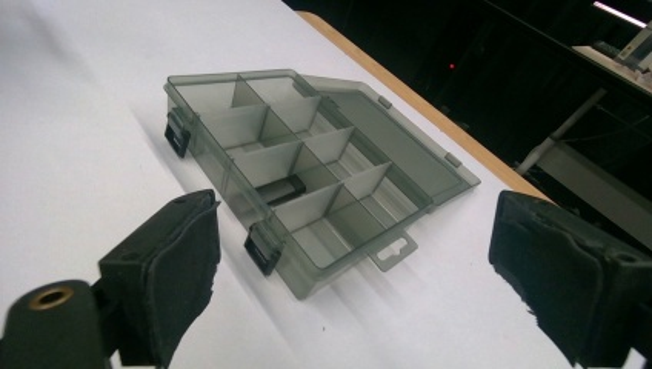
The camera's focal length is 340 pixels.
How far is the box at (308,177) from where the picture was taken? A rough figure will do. 27 centimetres
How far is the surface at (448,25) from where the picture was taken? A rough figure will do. 150 centimetres
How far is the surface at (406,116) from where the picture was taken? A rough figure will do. 46 centimetres
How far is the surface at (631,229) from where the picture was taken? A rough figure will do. 139 centimetres
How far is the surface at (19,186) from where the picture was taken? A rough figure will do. 20 centimetres
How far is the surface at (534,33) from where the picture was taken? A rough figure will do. 101 centimetres
